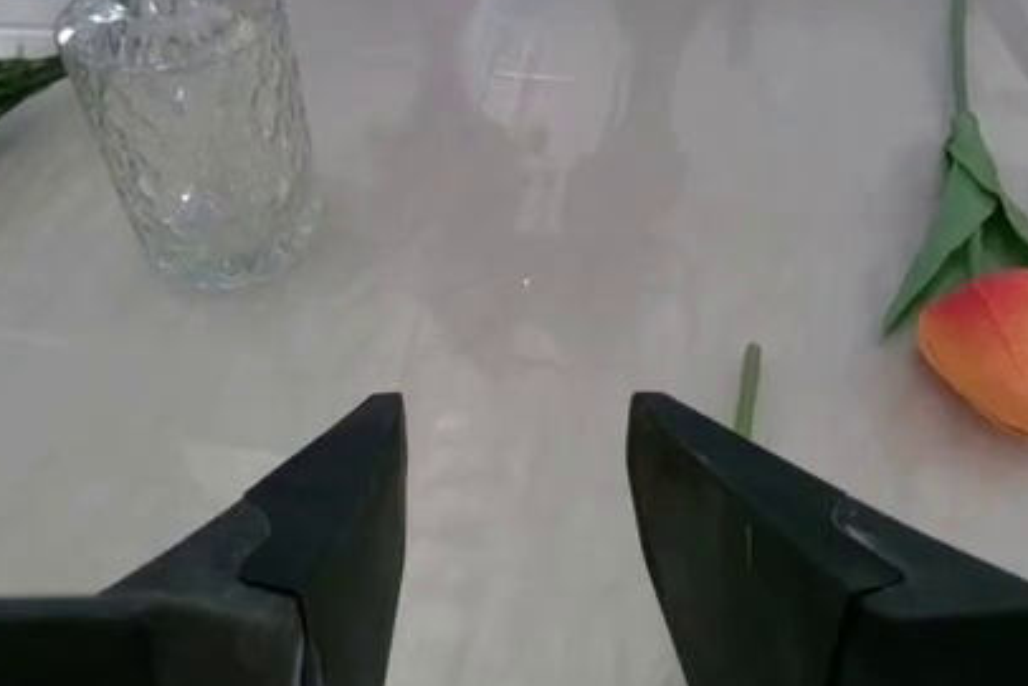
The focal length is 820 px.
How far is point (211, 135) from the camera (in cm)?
22.7
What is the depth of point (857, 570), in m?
0.061
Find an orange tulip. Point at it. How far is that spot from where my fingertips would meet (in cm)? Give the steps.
Where the fingertips would meet: at (515, 436), depth ≈ 11.0 cm
Orange tulip: at (993, 330), depth ≈ 20.7 cm
Ahead = object depth − fingertip depth = 20.7 − 11.0 = 9.7 cm
Right of the fingertips ≈ 13.1 cm
Down from the fingertips ≈ -1.0 cm
Straight-line distance = √(ahead² + right² + down²) = √(9.7² + 13.1² + (-1.0)²) = 16.3 cm
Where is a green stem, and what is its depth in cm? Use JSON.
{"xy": [750, 355], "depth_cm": 23.8}
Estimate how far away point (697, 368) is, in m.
0.237
